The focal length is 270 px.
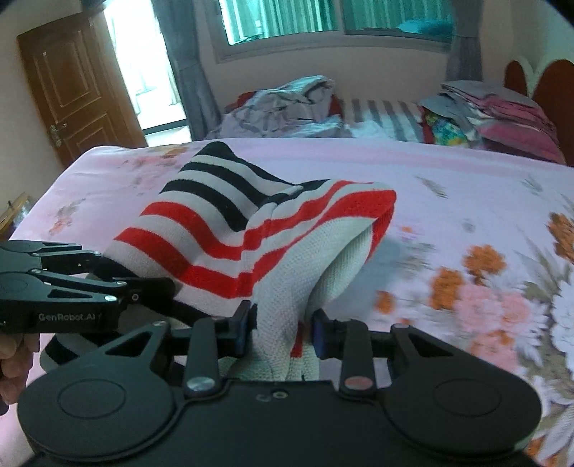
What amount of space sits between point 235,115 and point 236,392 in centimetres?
129.4

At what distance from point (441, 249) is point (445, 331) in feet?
0.320

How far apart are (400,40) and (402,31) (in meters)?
0.170

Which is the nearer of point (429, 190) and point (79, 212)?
point (429, 190)

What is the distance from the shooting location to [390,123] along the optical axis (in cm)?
120.4

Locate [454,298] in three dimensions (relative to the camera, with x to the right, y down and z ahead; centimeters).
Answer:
(16.9, 5.3, 21.7)

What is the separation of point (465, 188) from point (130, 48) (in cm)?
364.9

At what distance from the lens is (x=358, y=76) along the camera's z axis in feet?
4.661

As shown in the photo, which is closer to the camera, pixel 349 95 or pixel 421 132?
pixel 421 132

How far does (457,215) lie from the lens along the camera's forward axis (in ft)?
0.970

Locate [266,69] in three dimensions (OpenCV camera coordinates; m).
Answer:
(-0.111, -1.171, 1.500)

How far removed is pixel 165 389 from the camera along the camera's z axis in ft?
0.169

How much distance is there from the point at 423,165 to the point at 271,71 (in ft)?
5.094

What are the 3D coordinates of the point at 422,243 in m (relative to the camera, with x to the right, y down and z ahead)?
(0.157, -0.001, 0.268)

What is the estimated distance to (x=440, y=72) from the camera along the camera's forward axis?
125.5cm

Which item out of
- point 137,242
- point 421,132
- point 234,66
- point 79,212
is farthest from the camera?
point 234,66

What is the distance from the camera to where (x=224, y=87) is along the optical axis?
5.311ft

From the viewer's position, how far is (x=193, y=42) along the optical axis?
1365 mm

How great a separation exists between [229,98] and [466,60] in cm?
168.7

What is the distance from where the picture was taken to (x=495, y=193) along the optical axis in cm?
31.2

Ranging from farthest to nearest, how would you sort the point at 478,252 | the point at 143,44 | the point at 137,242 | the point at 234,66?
the point at 143,44 > the point at 234,66 > the point at 478,252 > the point at 137,242

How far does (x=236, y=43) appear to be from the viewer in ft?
4.689

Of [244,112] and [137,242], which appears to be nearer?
[137,242]
